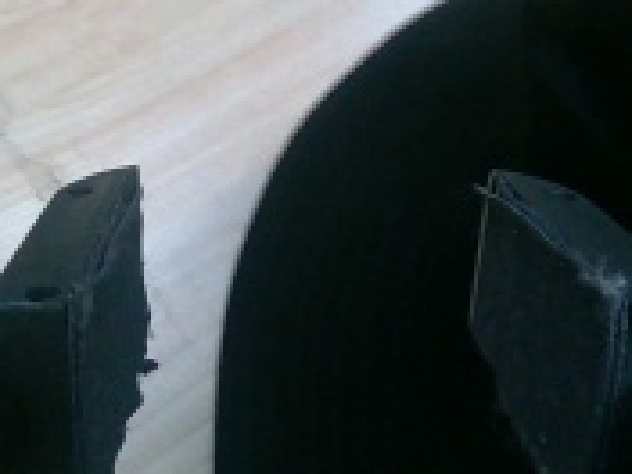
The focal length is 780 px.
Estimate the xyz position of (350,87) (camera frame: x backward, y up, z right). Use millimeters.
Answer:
(-267, 51, 11)

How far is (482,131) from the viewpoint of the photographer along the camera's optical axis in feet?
0.827

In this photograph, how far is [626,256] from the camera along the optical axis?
0.086 m

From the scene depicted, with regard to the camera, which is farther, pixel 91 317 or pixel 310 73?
pixel 310 73

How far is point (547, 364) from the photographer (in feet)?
0.298

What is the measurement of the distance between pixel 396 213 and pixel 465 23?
0.252ft

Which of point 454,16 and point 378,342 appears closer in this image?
point 378,342

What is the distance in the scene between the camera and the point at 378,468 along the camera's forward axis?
0.219 m

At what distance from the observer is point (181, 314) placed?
0.797 feet

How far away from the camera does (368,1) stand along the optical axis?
0.288 meters

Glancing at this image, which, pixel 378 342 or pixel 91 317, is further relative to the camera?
pixel 378 342

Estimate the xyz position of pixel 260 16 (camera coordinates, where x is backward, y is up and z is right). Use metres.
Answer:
(-0.286, 0.082, -0.021)

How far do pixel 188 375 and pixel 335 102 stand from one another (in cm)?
10.3

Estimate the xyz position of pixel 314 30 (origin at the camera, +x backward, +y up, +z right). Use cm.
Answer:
(-28.4, 7.6, -0.1)

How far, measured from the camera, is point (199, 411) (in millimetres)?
232

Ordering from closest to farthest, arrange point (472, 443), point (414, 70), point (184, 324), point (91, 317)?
point (91, 317) → point (472, 443) → point (184, 324) → point (414, 70)

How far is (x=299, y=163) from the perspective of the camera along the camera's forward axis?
25.7 centimetres

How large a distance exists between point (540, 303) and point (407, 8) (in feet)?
0.705

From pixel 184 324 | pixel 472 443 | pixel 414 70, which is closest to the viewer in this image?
pixel 472 443

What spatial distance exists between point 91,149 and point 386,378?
127mm

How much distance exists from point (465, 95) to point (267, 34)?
0.250 feet

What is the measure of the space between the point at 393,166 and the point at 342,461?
0.092 meters

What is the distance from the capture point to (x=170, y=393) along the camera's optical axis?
234 millimetres
